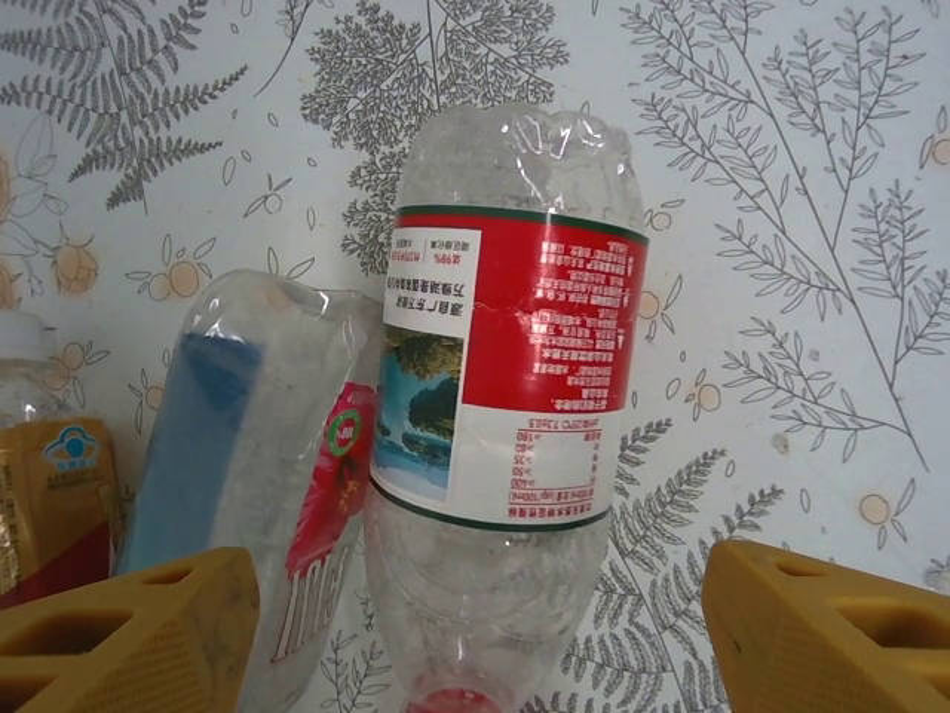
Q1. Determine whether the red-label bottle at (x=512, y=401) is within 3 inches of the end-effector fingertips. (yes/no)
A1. yes

